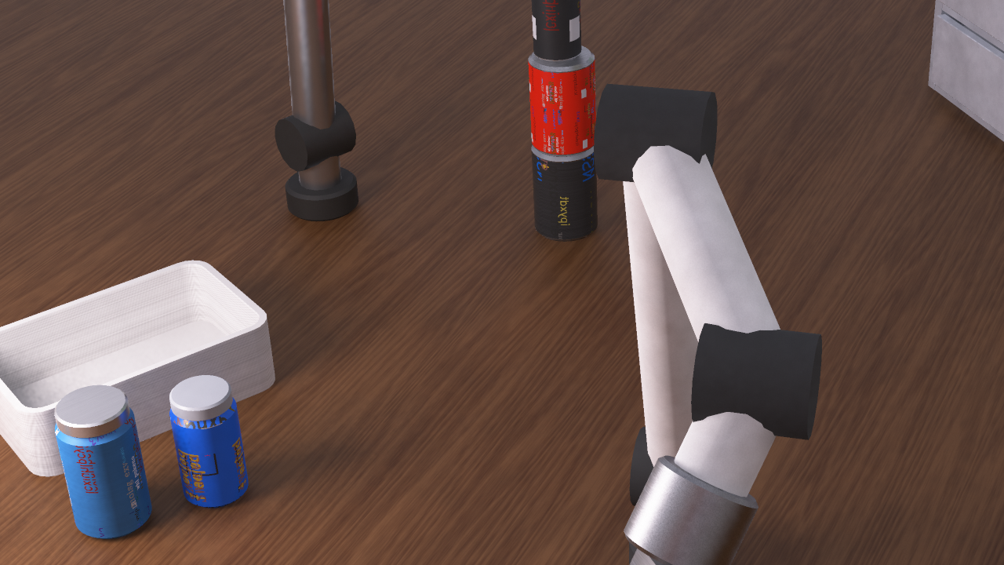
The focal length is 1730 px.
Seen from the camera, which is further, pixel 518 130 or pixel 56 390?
pixel 518 130

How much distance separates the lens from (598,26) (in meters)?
2.544

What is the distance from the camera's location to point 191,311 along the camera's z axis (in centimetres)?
187.9

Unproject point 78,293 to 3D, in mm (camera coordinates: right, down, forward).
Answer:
(-479, 13, 1955)

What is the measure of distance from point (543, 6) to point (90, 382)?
625 mm

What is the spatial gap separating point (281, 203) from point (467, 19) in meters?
0.600

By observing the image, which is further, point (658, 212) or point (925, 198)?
point (925, 198)

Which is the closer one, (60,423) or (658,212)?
(658,212)

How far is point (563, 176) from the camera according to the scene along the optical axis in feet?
6.417

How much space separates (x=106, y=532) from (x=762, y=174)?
948 mm

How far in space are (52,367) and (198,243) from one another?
294mm

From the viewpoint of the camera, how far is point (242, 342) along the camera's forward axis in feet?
5.674

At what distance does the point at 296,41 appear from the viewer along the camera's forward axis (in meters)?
1.964

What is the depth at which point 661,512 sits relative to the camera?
108.0 cm

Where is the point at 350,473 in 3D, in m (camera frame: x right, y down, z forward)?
(-0.145, 0.182, 1.645)

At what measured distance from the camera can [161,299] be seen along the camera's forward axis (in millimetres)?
1850

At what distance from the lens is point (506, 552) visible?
1.535 meters

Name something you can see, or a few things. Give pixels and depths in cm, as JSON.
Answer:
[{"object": "bin", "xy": [125, 346], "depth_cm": 184.8}, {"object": "jar", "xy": [208, 441], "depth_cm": 156.3}]
